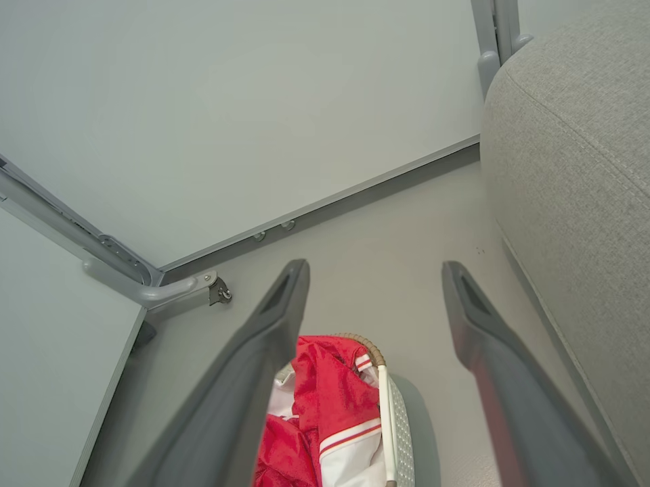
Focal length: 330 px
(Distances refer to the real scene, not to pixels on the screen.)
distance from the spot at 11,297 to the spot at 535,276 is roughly 0.846 m
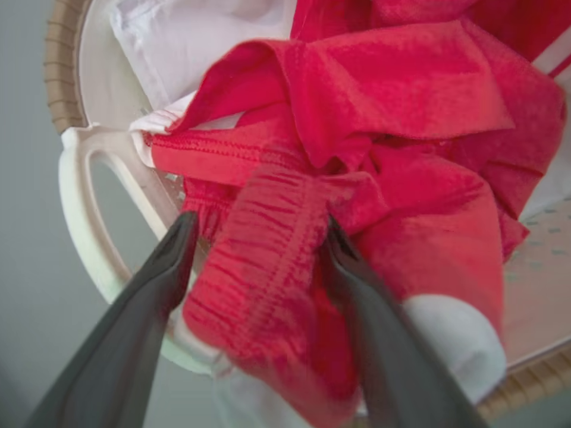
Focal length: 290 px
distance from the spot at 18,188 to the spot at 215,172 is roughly 0.303 m
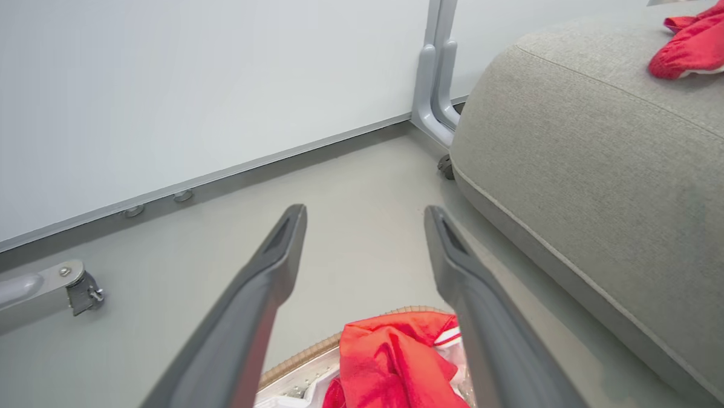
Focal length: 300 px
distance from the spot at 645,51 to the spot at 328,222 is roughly 0.519 m
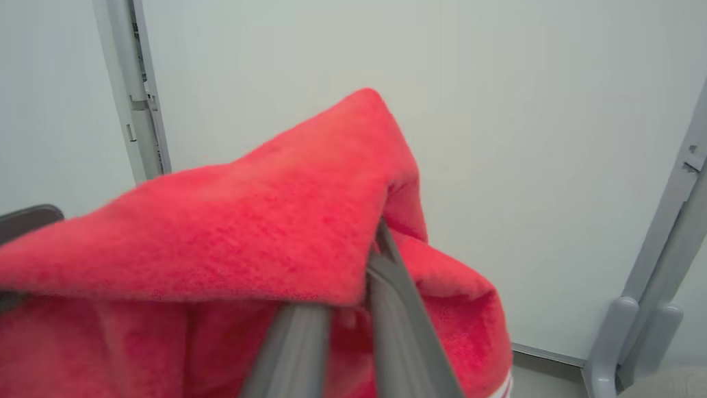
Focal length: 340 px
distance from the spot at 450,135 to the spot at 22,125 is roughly 0.666 m
